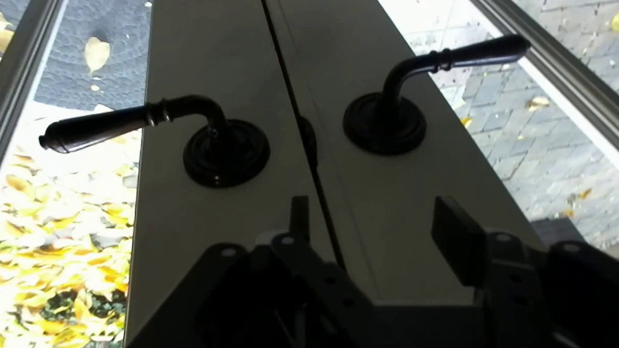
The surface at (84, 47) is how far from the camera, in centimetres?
139.0 centimetres
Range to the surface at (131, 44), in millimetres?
1407 millimetres
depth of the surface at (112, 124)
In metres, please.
0.247 metres
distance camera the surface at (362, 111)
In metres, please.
0.320 metres
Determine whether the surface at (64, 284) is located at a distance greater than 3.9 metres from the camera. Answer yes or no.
no
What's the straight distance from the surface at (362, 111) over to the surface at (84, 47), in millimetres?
1446 millimetres
